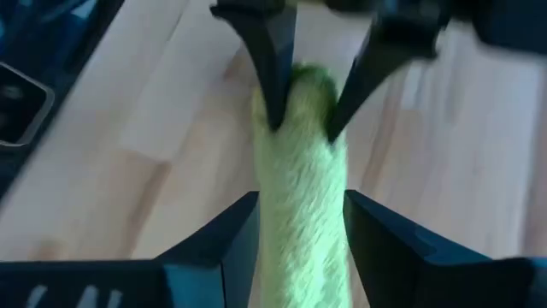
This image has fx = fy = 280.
Q: How much more must the gripper move forward for its fingers to be level with the green cloth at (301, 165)?
A: 1.8 in
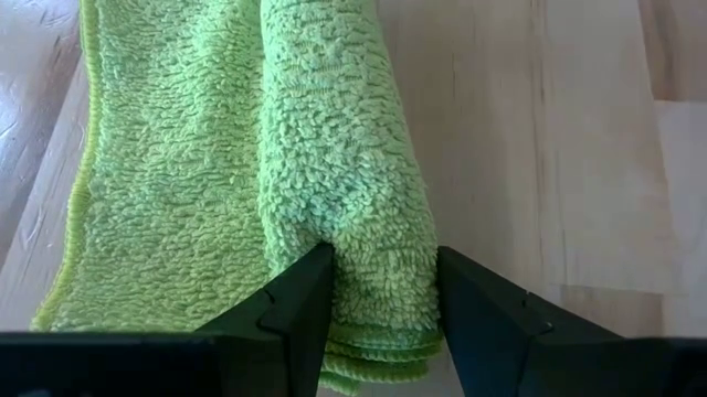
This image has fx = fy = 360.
Q: How much more must the gripper move forward for its fingers to be level with the green cloth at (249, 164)?
A: 0.9 in
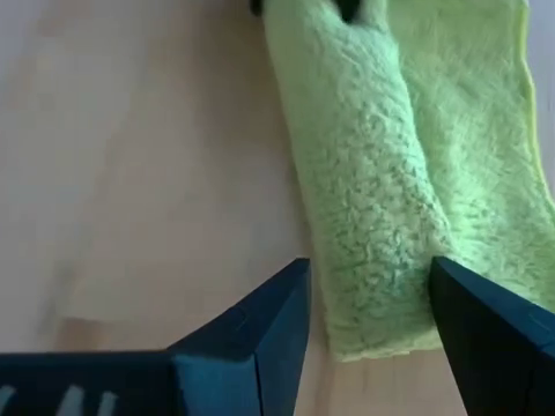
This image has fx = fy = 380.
Q: How much more must the gripper move forward for its fingers to be level with the green cloth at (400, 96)?
A: 1.3 in
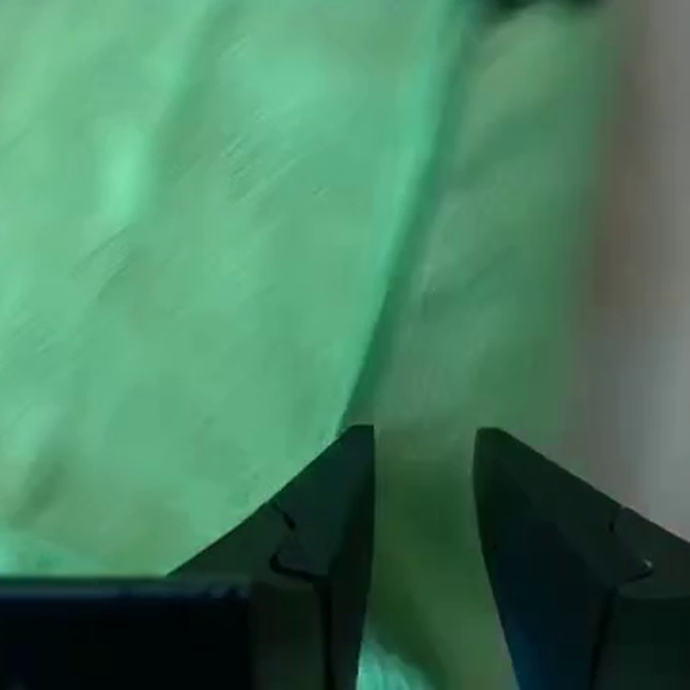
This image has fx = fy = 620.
Q: How much more must the gripper move forward for its fingers to be level with the lime-green towel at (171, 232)?
A: 1.7 in
